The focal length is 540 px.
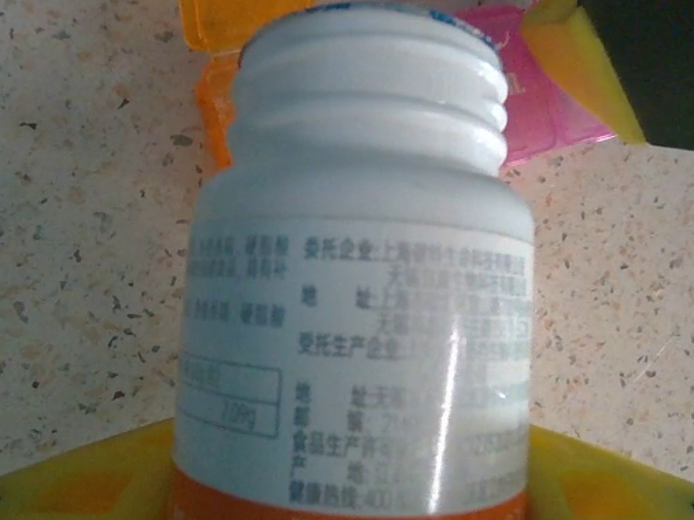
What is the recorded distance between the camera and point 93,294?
0.12 m

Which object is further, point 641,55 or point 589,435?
point 589,435

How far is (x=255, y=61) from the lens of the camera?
0.06 meters

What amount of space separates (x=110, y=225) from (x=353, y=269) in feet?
0.30

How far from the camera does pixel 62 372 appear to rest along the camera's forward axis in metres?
0.12

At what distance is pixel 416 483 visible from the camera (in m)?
0.05

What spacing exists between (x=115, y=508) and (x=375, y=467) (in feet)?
0.10

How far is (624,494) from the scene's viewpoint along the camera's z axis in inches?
2.60

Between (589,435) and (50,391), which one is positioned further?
(589,435)

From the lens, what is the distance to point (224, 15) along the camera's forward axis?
10.4 centimetres

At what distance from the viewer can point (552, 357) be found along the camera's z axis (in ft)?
0.54

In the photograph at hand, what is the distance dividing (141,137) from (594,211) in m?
0.14

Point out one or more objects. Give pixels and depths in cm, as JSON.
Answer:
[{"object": "uncapped white bottle", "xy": [360, 275], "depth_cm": 5.4}]

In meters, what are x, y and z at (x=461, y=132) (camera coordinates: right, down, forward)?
(0.013, -0.015, 0.061)

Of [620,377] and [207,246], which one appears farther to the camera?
[620,377]

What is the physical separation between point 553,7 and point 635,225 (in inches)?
3.60

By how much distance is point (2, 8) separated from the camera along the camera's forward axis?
11.9 cm

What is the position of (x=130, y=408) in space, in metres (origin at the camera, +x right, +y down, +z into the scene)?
(-0.052, 0.035, 0.127)
